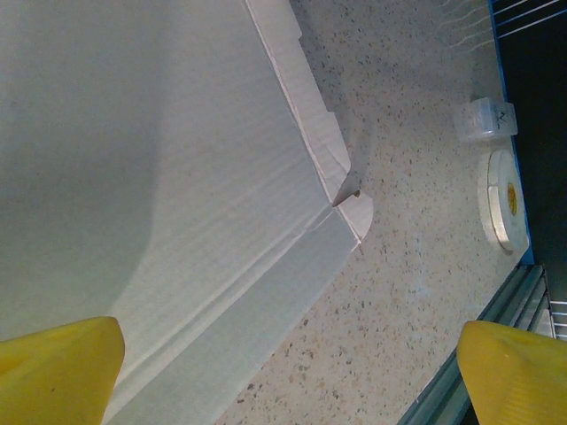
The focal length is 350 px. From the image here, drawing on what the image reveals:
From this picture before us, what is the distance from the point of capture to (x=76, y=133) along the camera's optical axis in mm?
100

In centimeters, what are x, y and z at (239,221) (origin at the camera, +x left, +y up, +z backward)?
(1.8, -0.4, -13.9)

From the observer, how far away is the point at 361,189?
203mm

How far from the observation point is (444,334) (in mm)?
263

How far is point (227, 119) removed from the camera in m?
0.140

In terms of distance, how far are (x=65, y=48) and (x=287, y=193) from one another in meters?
0.097

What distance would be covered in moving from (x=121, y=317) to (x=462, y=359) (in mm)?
97

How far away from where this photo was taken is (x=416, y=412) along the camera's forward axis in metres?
0.224

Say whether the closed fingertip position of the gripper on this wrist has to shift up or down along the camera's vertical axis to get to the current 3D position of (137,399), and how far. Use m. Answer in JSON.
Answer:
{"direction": "down", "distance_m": 0.023}

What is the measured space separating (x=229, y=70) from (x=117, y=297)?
98mm

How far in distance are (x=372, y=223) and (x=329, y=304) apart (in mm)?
62

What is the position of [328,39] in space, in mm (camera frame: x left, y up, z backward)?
(-26, 99, -196)

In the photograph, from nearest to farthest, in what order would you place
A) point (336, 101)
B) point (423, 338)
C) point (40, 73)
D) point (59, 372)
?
point (59, 372) < point (40, 73) < point (336, 101) < point (423, 338)

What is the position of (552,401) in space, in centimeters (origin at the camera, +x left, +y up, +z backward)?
(-4.8, -3.4, -6.1)

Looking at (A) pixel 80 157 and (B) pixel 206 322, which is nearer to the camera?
(A) pixel 80 157

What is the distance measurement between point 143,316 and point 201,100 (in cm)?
8.0

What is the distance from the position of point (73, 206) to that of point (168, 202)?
0.029m

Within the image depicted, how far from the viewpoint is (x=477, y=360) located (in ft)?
0.275

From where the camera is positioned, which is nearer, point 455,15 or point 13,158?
point 13,158

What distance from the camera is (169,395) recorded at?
11.1cm

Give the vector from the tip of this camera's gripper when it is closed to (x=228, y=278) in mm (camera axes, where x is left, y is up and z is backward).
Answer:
(22, 9, -39)

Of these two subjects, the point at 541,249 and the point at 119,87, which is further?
the point at 541,249

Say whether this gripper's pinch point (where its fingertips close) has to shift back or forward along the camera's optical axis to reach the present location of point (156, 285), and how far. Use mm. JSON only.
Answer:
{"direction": "forward", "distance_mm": 19}

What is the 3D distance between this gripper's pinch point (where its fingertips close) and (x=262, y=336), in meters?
0.051

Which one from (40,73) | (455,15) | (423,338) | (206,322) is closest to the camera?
(40,73)

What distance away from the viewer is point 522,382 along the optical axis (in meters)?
0.068

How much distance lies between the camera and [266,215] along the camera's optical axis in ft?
0.489
